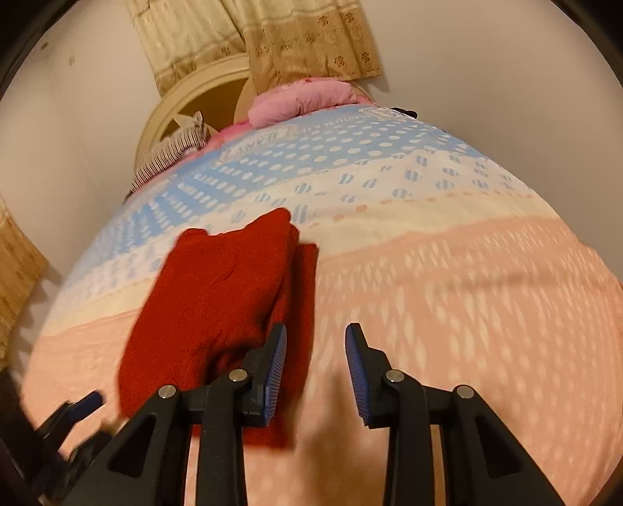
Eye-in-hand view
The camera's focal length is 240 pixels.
The camera sees the point at (471, 185) at a depth of 284 mm.
The extra depth of the point at (492, 183) over the point at (424, 323) is 116 mm.
The depth at the point at (236, 404) is 63 mm.
The point at (507, 269) appears at a camera distance of 172 mm.
The estimated depth of the point at (436, 108) from the camera is 1288 mm.
